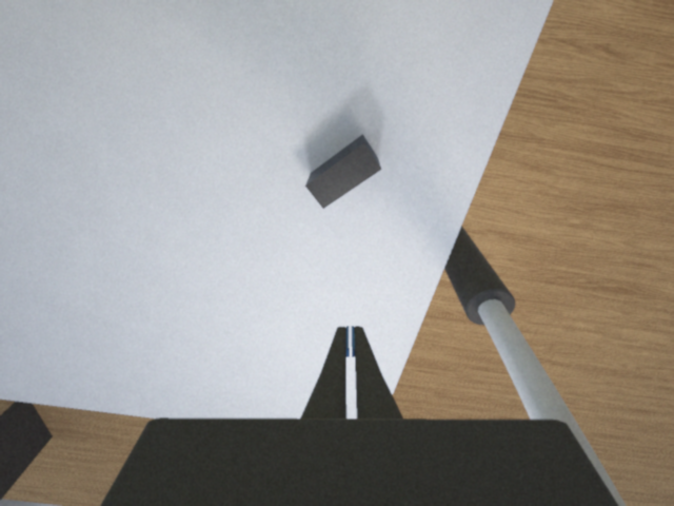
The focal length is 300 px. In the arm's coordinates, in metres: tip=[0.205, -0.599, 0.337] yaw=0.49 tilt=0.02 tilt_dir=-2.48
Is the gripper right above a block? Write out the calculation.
Block: pixel (343, 172)
Where the gripper would land: (350, 169)
Error right in the image ≈ -0.010 m
Error up in the image ≈ -0.004 m
Image right, in the arm's axes = (cos(yaw), sin(yaw)) = (cos(0.49), sin(0.49)) = (0.882, 0.471)
Image up, in the arm's axes = (-sin(yaw), cos(yaw)) = (-0.471, 0.882)
Move = error right * image right + error up * image up = -0.010 * (0.882, 0.471) + (-0.004) * (-0.471, 0.882) = (-0.007, -0.008) m
Goal = tip + move = (0.205, -0.599) + (-0.007, -0.008) = (0.198, -0.607) m
Distance to move = sqrt((-0.007)^2 + (-0.008)^2) = 0.011 m
Lined up (within 0.02 m)? 0.011 < 0.02, so yes
